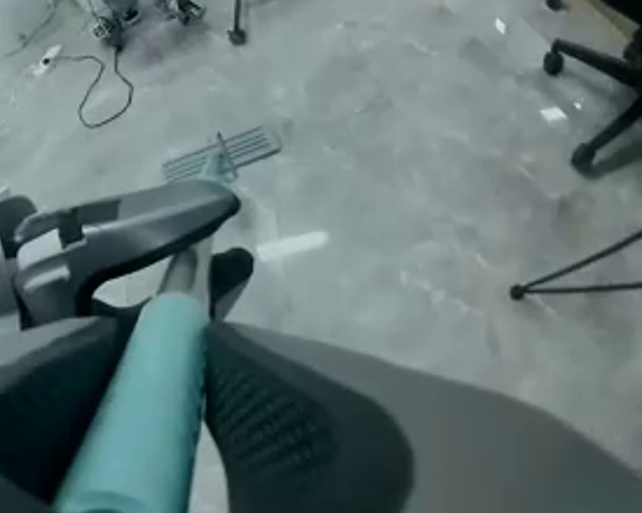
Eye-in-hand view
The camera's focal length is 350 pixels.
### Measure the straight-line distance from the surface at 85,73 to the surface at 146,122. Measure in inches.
Approximately 22.3 in.

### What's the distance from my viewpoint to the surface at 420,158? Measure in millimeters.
969 mm or so.

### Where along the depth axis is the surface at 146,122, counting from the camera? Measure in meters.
That's 1.050 m.

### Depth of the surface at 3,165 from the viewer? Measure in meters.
It's 1.006 m away.

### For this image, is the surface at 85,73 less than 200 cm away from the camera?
Yep

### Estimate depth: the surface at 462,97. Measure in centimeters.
It's 103.7 cm away.

